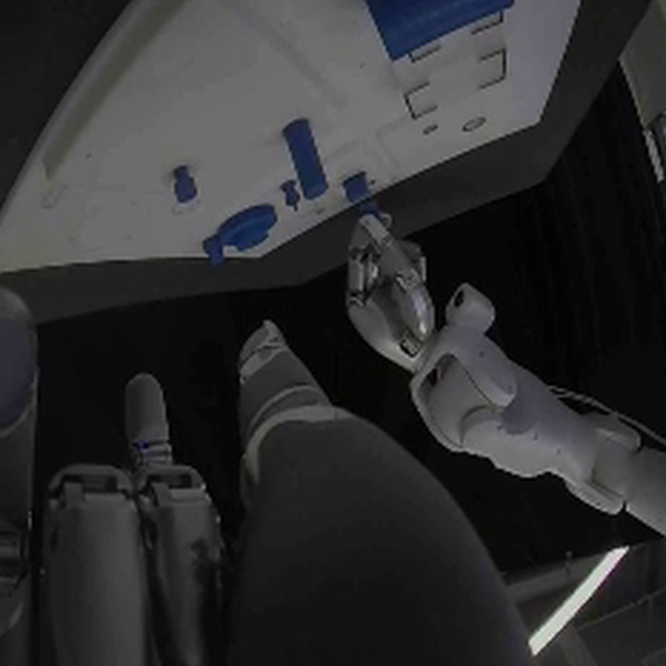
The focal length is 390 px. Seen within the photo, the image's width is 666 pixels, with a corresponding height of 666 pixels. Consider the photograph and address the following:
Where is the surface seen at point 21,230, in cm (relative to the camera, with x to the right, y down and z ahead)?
(-18.8, -6.6, 19.0)

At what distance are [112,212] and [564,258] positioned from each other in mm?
1583

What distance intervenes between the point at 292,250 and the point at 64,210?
42.3 cm

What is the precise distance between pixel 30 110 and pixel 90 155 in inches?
1.36

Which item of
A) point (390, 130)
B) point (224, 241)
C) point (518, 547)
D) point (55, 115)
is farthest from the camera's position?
point (518, 547)

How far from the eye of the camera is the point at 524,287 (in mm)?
1430

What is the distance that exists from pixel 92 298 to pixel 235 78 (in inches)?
12.54

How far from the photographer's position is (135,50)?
12.9cm

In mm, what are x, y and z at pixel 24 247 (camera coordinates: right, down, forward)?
(-202, -60, 206)

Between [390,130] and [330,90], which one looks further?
[390,130]

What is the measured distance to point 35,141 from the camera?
0.499 feet

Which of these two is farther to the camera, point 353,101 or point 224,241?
point 224,241

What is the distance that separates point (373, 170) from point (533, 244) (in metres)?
1.296

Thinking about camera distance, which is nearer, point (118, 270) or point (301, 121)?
point (301, 121)

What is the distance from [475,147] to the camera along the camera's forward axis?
0.445 m

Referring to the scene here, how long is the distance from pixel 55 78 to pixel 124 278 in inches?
11.09

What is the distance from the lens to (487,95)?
300 millimetres

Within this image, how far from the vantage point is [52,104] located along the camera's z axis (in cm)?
14.2

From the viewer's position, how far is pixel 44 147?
150mm

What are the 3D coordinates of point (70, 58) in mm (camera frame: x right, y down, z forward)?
(-101, -102, 128)

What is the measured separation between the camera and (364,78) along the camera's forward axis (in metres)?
0.238

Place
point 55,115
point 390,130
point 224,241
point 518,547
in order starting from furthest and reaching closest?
point 518,547 > point 224,241 > point 390,130 > point 55,115

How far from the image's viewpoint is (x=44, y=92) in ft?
0.437
